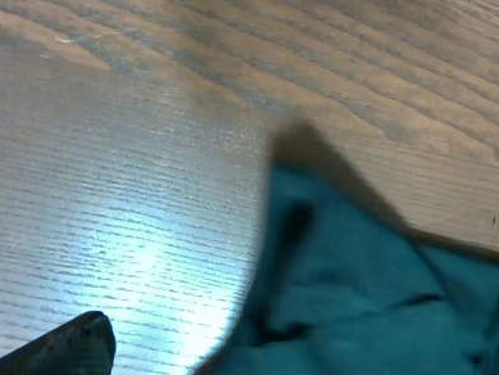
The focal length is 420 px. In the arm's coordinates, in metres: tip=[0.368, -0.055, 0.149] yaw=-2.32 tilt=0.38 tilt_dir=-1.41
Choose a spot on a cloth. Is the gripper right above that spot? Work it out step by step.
Cloth: pixel (367, 335)
Where the gripper would land: (243, 200)
Error right in the image ≈ 0.077 m
Error up in the image ≈ -0.091 m
Image right, in the arm's axes = (cos(yaw), sin(yaw)) = (cos(-2.32), sin(-2.32)) = (-0.681, -0.732)
Image up, in the arm's axes = (-sin(yaw), cos(yaw)) = (0.732, -0.681)
Move = error right × image right + error up × image up = 0.077 × (-0.681, -0.732) + (-0.091) × (0.732, -0.681) = (-0.119, 0.006) m
Goal = tip + move = (0.368, -0.055) + (-0.119, 0.006) = (0.249, -0.049) m
Length of the move = √((-0.119)² + 0.006²) = 0.119 m
Lined up (within 0.02 m)? 0.119 ≥ 0.02, so no
